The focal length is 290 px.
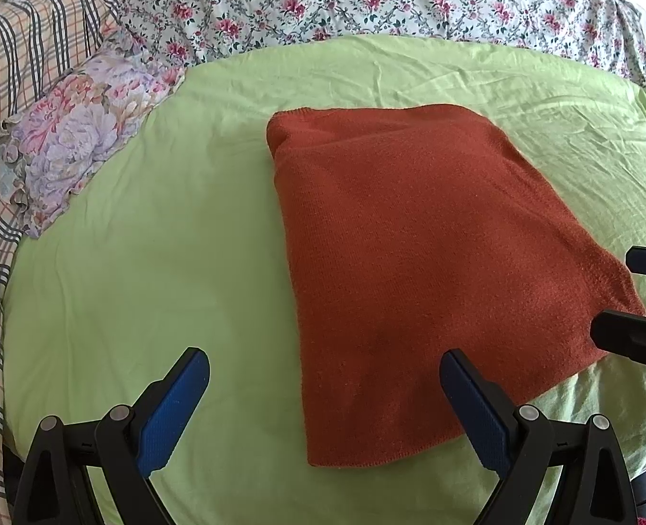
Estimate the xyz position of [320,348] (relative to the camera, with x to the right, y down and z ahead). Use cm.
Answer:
(-0.1, 4.3, 14.5)

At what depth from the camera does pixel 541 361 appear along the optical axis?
0.120 metres

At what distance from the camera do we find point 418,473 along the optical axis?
4.77 inches

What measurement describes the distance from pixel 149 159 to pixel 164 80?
0.936 feet

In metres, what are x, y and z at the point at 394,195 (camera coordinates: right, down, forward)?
(0.048, -0.046, 0.191)

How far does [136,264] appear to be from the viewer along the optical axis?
240 mm

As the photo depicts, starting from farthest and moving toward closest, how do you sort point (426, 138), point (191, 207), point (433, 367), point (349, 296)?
point (191, 207)
point (426, 138)
point (349, 296)
point (433, 367)

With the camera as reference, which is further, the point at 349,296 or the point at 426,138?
the point at 426,138

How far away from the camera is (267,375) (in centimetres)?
16.8

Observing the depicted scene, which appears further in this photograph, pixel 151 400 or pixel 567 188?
pixel 567 188

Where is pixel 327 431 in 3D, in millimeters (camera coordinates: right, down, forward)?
(2, 81, 125)

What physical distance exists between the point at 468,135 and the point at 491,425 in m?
0.250

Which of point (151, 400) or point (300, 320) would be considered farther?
point (300, 320)

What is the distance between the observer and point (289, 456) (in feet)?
0.449

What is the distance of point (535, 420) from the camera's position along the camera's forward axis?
0.060m

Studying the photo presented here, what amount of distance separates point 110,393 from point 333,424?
0.172m

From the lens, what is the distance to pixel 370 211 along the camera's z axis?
185 mm

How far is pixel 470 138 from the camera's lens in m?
0.229

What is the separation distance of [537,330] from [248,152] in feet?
1.083

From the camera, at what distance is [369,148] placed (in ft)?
0.721

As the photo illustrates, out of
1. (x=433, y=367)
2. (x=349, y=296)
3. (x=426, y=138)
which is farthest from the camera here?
(x=426, y=138)

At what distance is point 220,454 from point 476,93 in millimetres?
536

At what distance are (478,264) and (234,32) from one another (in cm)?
62.0
